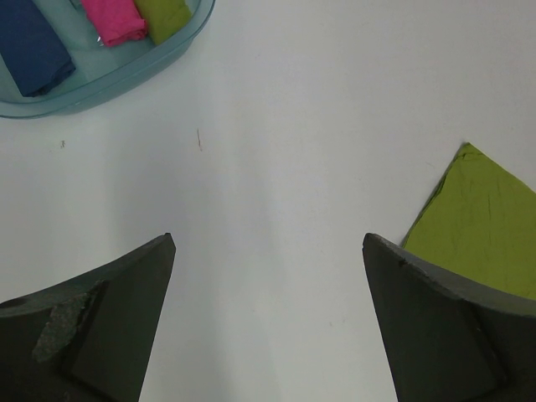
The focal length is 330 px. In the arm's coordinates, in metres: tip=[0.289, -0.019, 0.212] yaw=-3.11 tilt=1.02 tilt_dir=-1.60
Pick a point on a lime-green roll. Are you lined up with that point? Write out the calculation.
Lime-green roll: pixel (166, 16)
Spot straight below the gripper: (249, 245)
Offset right in the picture ≈ -0.087 m
Offset up in the picture ≈ 0.230 m
Picture right, in the arm's axes = (cos(yaw), sin(yaw)) = (cos(-3.11), sin(-3.11)) = (-1.000, -0.032)
Picture up, in the arm's axes = (-sin(yaw), cos(yaw)) = (0.032, -1.000)
Move = offset right × picture right + offset up × picture up = -0.087 × (-1.000, -0.032) + 0.230 × (0.032, -1.000) = (0.094, -0.227) m
Goal = tip + move = (0.289, -0.019) + (0.094, -0.227) = (0.383, -0.246) m
Distance to move = √(0.094² + (-0.227)²) = 0.246 m
Lined up (within 0.02 m)? 0.246 ≥ 0.02, so no
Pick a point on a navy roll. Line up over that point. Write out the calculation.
Navy roll: pixel (36, 58)
Spot straight below the gripper: (249, 245)
Offset right in the picture ≈ -0.210 m
Offset up in the picture ≈ 0.182 m
Picture right, in the arm's axes = (cos(yaw), sin(yaw)) = (cos(-3.11), sin(-3.11)) = (-1.000, -0.032)
Picture up, in the arm's axes = (-sin(yaw), cos(yaw)) = (0.032, -1.000)
Move = offset right × picture right + offset up × picture up = -0.210 × (-1.000, -0.032) + 0.182 × (0.032, -1.000) = (0.216, -0.175) m
Goal = tip + move = (0.289, -0.019) + (0.216, -0.175) = (0.505, -0.194) m
Distance to move = √(0.216² + (-0.175)²) = 0.278 m
Lined up before the move (within 0.02 m)? 0.278 ≥ 0.02, so no
